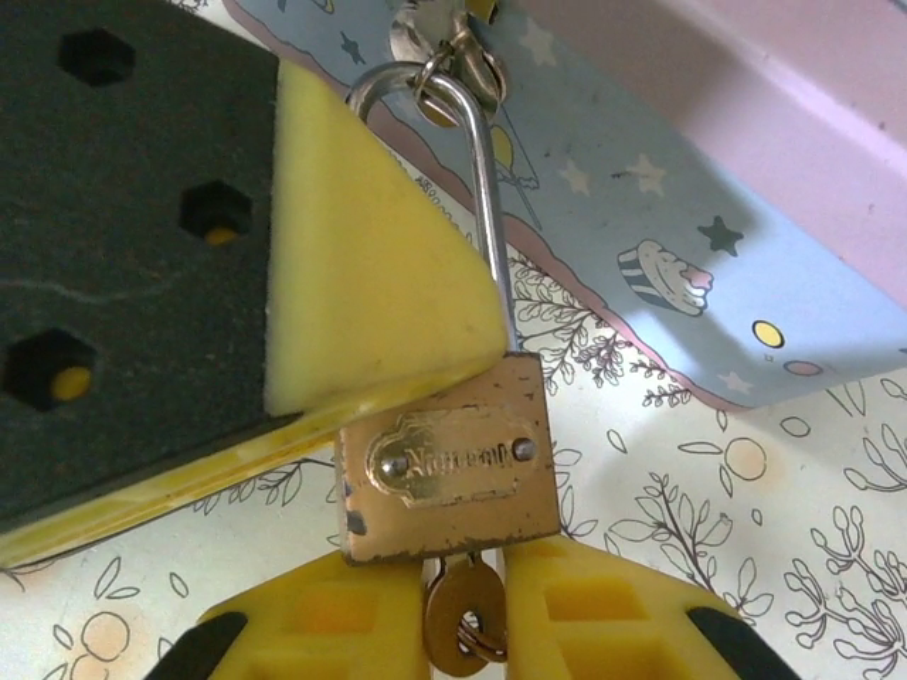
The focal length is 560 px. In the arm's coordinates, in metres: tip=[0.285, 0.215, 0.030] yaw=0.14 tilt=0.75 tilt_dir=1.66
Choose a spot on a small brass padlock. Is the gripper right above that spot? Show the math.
Small brass padlock: pixel (447, 461)
Going straight down, the gripper lands at: (464, 550)
Gap right in the image ≈ -0.003 m
Gap up in the image ≈ 0.013 m
Image right, in the arm's axes = (cos(yaw), sin(yaw)) = (cos(0.14), sin(0.14)) = (0.990, 0.140)
Image up, in the arm's axes = (-sin(yaw), cos(yaw)) = (-0.140, 0.990)
Move = gap right · image right + gap up · image up = -0.003 · (0.990, 0.140) + 0.013 · (-0.140, 0.990) = (-0.005, 0.012) m
Goal = tip + move = (0.285, 0.215) + (-0.005, 0.012) = (0.280, 0.227) m
Distance to move = √((-0.005)² + 0.012²) = 0.013 m
Lined up (within 0.02 m)? 0.013 < 0.02, so yes
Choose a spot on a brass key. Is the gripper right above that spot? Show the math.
Brass key: pixel (465, 624)
Going straight down, the gripper lands at: (464, 550)
Gap right in the image ≈ -0.001 m
Gap up in the image ≈ -0.008 m
Image right, in the arm's axes = (cos(yaw), sin(yaw)) = (cos(0.14), sin(0.14)) = (0.990, 0.140)
Image up, in the arm's axes = (-sin(yaw), cos(yaw)) = (-0.140, 0.990)
Move = gap right · image right + gap up · image up = -0.001 · (0.990, 0.140) + (-0.008) · (-0.140, 0.990) = (0.000, -0.008) m
Goal = tip + move = (0.285, 0.215) + (0.000, -0.008) = (0.285, 0.207) m
Distance to move = √(0.000² + (-0.008)²) = 0.008 m
Lined up (within 0.02 m)? 0.008 < 0.02, so yes
